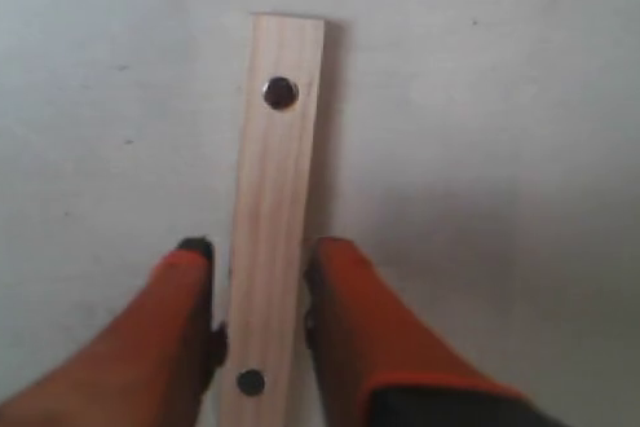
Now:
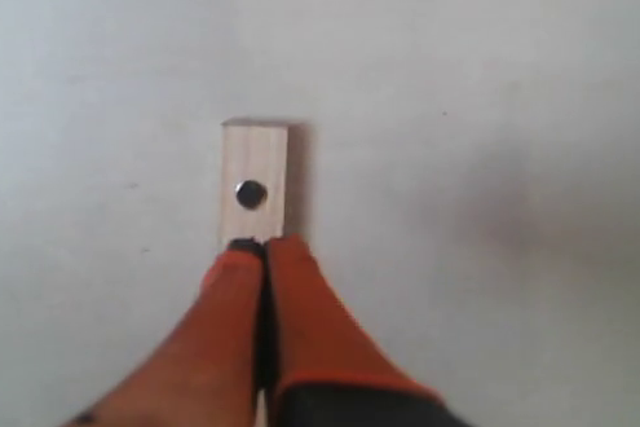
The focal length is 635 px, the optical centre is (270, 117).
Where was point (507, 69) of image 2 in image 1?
out of view
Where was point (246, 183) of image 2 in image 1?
[275, 79]
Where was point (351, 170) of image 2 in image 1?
[385, 76]
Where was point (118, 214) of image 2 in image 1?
[126, 104]
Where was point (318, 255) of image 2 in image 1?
[339, 166]
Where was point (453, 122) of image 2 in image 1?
[499, 33]
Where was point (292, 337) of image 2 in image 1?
on the gripper
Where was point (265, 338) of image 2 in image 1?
on the gripper
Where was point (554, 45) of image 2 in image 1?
out of view
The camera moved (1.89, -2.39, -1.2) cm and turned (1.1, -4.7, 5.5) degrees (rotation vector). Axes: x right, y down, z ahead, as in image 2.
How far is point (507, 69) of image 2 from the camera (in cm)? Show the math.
Same point in image 1: out of view, so can't triangulate
Depth by eye ≈ 15.5 cm
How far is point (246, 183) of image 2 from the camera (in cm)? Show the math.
Same point in image 1: (275, 79)
Lens distortion: small
Corrected for the turn = (275, 79) rotated by (-1.1, 4.7, -5.5) degrees = (324, 88)
Shift in y = 88 − 183 = -95 px
Pixels from centre = 88 − 117 = -29 px
Depth = (focal length × move down − pixels from centre × move ahead) ÷ shift = (635 × (-2.39) − (-29) × (-1.2)) ÷ (-95) = (-1517.65 − 34.8) ÷ (-95) = -1552.45 ÷ (-95) = 16.3 cm
